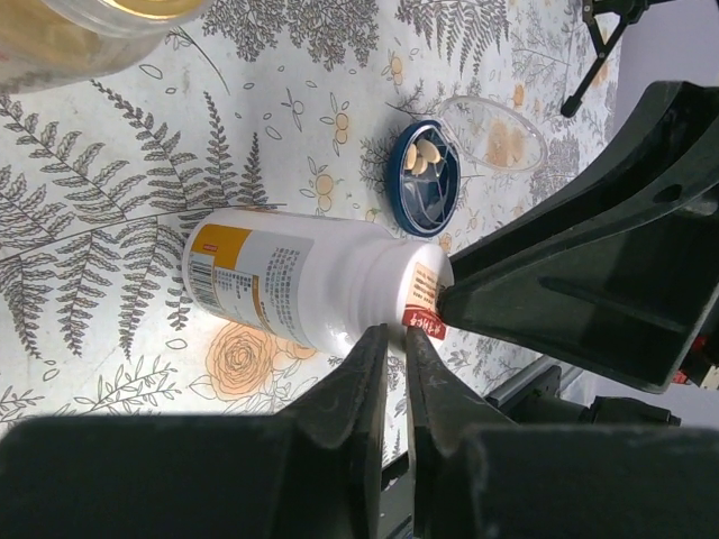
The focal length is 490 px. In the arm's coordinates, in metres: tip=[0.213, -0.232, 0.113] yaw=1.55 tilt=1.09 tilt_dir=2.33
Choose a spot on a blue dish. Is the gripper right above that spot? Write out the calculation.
Blue dish: pixel (424, 195)
Going straight down, the gripper lands at: (346, 324)
Gap right in the image ≈ 0.155 m
Gap up in the image ≈ 0.036 m
Image right, in the arm's axes = (cos(yaw), sin(yaw)) = (cos(1.55), sin(1.55)) = (0.021, 1.000)
Image up, in the arm's axes = (-sin(yaw), cos(yaw)) = (-1.000, 0.021)
Move = gap right × image right + gap up × image up = 0.155 × (0.021, 1.000) + 0.036 × (-1.000, 0.021) = (-0.033, 0.156) m
Goal = tip + move = (0.213, -0.232) + (-0.033, 0.156) = (0.180, -0.076) m
Distance to move = √((-0.033)² + 0.156²) = 0.159 m
Lined up (within 0.02 m)? 0.159 ≥ 0.02, so no
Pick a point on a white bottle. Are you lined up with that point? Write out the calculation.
White bottle: pixel (310, 277)
Going straight down, the gripper lands at: (346, 324)
Gap right in the image ≈ -0.005 m
Gap up in the image ≈ 0.016 m
Image right, in the arm's axes = (cos(yaw), sin(yaw)) = (cos(1.55), sin(1.55)) = (0.021, 1.000)
Image up, in the arm's axes = (-sin(yaw), cos(yaw)) = (-1.000, 0.021)
Move = gap right × image right + gap up × image up = -0.005 × (0.021, 1.000) + 0.016 × (-1.000, 0.021) = (-0.016, -0.005) m
Goal = tip + move = (0.213, -0.232) + (-0.016, -0.005) = (0.197, -0.237) m
Distance to move = √((-0.016)² + (-0.005)²) = 0.017 m
Lined up (within 0.02 m)? 0.017 < 0.02, so yes
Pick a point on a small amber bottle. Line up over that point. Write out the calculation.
Small amber bottle: pixel (3, 45)
Going straight down, the gripper lands at: (346, 324)
Gap right in the image ≈ -0.077 m
Gap up in the image ≈ 0.074 m
Image right, in the arm's axes = (cos(yaw), sin(yaw)) = (cos(1.55), sin(1.55)) = (0.021, 1.000)
Image up, in the arm's axes = (-sin(yaw), cos(yaw)) = (-1.000, 0.021)
Move = gap right × image right + gap up × image up = -0.077 × (0.021, 1.000) + 0.074 × (-1.000, 0.021) = (-0.076, -0.075) m
Goal = tip + move = (0.213, -0.232) + (-0.076, -0.075) = (0.137, -0.307) m
Distance to move = √((-0.076)² + (-0.075)²) = 0.107 m
Lined up before moving (within 0.02 m)? 0.107 ≥ 0.02, so no
